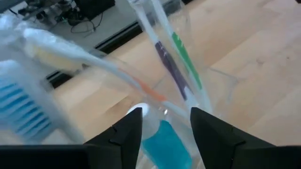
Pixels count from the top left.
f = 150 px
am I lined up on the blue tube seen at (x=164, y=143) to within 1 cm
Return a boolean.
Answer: False
